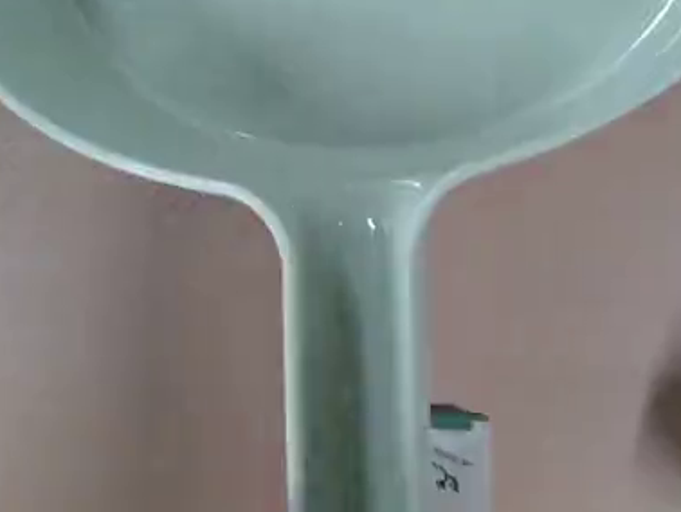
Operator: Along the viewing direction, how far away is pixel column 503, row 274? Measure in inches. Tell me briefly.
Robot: In camera coordinates, pixel column 503, row 274 has a depth of 18 in.
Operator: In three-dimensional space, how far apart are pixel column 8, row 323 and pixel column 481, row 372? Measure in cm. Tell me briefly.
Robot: Going straight from pixel column 8, row 323 to pixel column 481, row 372 covers 34 cm.
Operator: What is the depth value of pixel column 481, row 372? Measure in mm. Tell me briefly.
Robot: Pixel column 481, row 372 lies at roughly 462 mm from the camera.
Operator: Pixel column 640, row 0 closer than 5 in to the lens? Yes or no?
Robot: no
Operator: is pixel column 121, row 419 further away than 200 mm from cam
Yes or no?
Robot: yes
